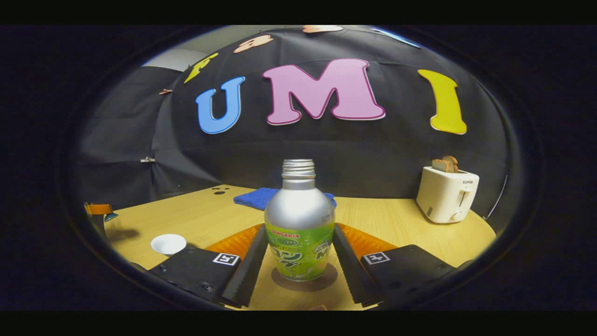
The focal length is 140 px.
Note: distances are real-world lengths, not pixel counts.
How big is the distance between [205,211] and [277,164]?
32.6 cm

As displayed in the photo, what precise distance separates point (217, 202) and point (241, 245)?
0.452 m

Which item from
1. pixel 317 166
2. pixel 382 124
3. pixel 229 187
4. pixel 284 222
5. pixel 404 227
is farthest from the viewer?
pixel 229 187

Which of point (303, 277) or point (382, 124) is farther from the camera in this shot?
point (382, 124)

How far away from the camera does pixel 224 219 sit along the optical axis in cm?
34.7

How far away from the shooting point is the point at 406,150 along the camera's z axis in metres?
0.329

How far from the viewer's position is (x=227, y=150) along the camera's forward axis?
548mm

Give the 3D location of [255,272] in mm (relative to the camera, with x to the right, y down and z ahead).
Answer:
(-32, 79, 77)

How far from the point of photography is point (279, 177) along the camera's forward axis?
1.758 ft

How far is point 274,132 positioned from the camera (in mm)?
451

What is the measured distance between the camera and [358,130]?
364 mm

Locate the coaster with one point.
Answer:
[326, 274]

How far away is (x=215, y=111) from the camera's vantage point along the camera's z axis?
442mm

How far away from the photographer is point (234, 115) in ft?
1.440

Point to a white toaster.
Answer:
[447, 193]

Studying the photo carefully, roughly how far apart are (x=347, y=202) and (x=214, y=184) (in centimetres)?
70.3

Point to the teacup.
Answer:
[169, 243]

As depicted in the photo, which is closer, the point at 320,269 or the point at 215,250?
the point at 215,250

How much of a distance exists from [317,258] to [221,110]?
0.610 m

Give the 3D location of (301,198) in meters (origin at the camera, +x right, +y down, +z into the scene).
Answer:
(0.002, 0.018, 0.114)
